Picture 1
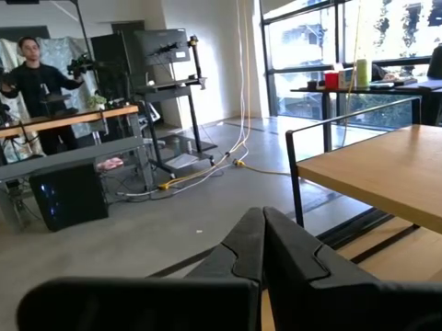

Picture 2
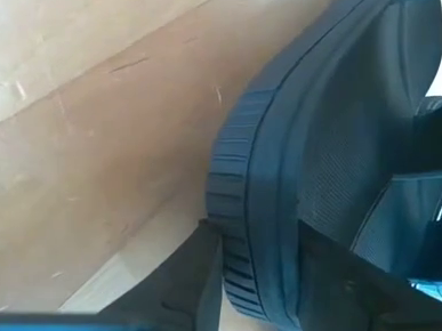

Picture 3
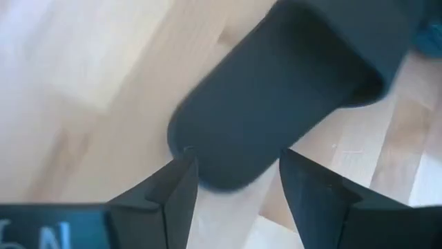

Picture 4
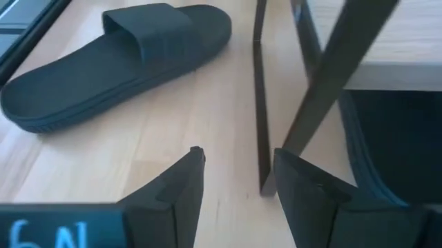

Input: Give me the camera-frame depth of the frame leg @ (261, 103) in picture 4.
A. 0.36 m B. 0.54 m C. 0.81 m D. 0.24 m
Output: D
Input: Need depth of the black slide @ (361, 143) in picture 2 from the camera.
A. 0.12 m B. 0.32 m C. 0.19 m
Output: C
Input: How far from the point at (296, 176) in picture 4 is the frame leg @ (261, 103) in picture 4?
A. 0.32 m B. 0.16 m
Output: B
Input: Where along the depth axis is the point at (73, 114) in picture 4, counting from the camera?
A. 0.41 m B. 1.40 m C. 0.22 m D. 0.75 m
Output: C
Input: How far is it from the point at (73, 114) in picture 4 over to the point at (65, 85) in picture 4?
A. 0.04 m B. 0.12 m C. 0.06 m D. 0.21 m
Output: A
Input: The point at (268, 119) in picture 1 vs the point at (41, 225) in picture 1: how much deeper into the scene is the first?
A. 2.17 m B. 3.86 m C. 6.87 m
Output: A
